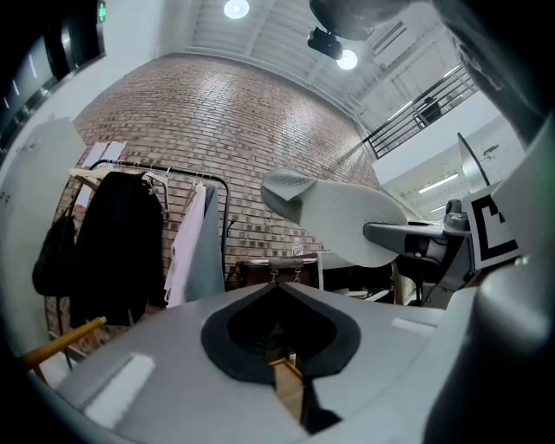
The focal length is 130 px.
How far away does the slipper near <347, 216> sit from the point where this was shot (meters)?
0.186 m.
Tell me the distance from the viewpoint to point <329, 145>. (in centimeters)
193.8 cm.
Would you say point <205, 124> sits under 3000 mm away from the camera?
Yep.
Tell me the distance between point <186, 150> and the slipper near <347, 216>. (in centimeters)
125.7 cm.
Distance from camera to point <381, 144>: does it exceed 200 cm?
Yep.
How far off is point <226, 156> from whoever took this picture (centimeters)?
104.2 cm.
